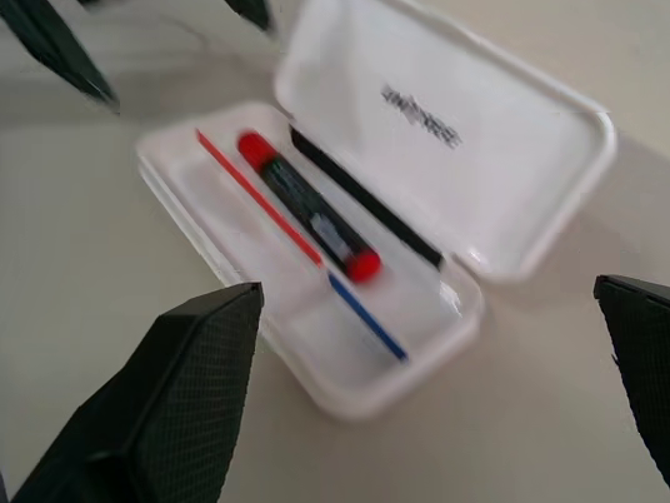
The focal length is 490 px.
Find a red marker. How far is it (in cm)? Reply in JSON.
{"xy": [340, 240], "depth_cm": 23.7}
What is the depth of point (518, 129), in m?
0.23
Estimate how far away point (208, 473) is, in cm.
7.2
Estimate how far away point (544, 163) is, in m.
0.22
